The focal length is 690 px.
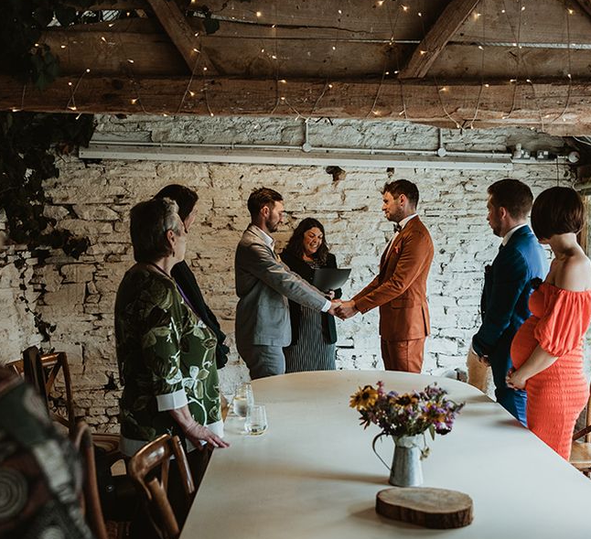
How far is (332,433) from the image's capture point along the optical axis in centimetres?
263

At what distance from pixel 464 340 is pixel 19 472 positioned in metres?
5.49

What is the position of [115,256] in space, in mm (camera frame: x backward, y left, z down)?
(-5793, 1505, -107)

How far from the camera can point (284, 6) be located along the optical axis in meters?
3.96

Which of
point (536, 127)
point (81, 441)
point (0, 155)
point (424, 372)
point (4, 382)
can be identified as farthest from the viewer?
point (424, 372)

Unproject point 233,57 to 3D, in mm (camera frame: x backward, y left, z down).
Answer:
(-3953, 351, -1205)

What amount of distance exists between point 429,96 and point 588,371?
3339 mm

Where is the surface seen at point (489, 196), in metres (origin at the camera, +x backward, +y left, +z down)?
(-3.82, -1.06, -0.40)

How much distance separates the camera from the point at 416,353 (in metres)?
4.62

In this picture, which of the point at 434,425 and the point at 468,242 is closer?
the point at 434,425

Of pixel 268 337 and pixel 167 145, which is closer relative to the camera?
pixel 268 337

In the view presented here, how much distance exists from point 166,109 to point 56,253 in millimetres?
2367

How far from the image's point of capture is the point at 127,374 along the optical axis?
255 centimetres

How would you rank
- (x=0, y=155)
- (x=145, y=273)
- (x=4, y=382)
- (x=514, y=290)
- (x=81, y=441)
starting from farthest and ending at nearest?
(x=0, y=155) → (x=514, y=290) → (x=145, y=273) → (x=81, y=441) → (x=4, y=382)

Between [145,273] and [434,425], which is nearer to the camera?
[434,425]

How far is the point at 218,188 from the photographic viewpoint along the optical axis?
19.0ft

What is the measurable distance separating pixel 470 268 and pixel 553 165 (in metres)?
1.14

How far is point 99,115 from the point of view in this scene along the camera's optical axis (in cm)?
574

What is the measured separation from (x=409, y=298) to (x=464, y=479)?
8.28ft

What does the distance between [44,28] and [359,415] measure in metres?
2.71

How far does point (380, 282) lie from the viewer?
487 cm

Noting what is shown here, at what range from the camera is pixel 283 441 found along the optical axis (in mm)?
2521

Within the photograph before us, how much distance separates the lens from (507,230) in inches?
147
